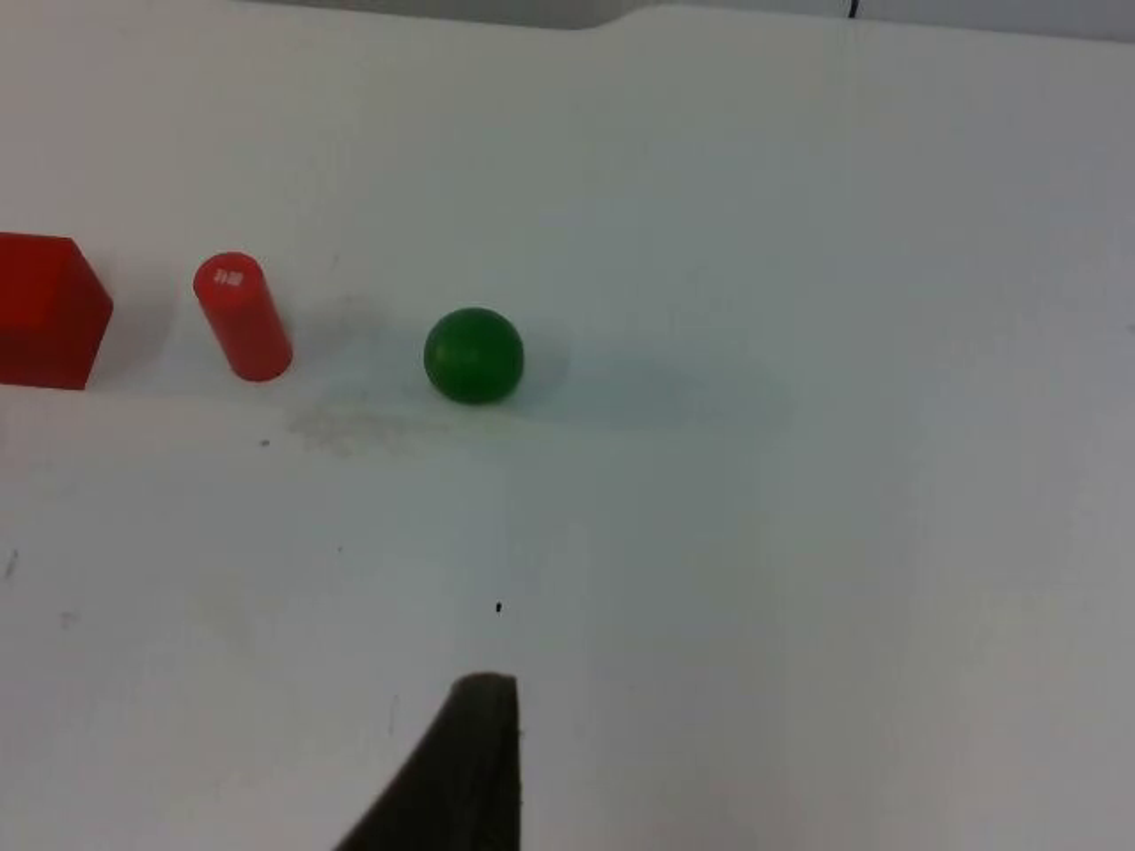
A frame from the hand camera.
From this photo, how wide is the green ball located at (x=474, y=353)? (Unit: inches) Close to 1.7 in.
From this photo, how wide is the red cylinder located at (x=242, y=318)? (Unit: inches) Close to 1.1 in.
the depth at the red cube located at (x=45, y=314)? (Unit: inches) 17.9 in, roughly.
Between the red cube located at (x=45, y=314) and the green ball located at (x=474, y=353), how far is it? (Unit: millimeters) Just about 178 mm.
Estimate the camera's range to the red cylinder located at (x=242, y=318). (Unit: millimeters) Somewhere near 453 mm.
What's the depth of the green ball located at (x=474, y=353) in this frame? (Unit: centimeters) Close to 46.3 cm.
